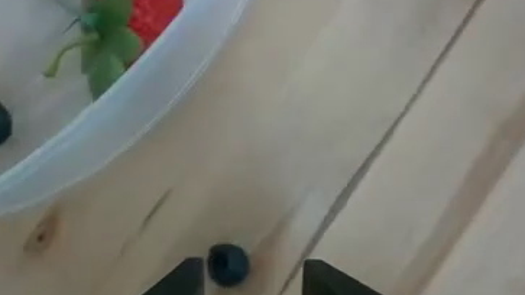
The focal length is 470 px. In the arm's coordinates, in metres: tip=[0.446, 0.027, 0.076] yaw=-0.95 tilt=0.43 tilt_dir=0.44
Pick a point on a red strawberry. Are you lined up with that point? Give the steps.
Red strawberry: at (141, 9)
Spot straight below the gripper: (224, 261)
Offset right in the image ≈ -0.031 m
Offset up in the image ≈ 0.087 m
Image right, in the arm's axes = (cos(yaw), sin(yaw)) = (cos(-0.95), sin(-0.95)) = (0.582, -0.813)
Image up, in the arm's axes = (-sin(yaw), cos(yaw)) = (0.813, 0.582)
Move = offset right × image right + offset up × image up = -0.031 × (0.582, -0.813) + 0.087 × (0.813, 0.582) = (0.053, 0.076) m
Target = tip + move = (0.446, 0.027) + (0.053, 0.076) = (0.499, 0.103) m
Length of the move = √(0.053² + 0.076²) = 0.093 m
Lined up (within 0.02 m)? 0.093 ≥ 0.02, so no
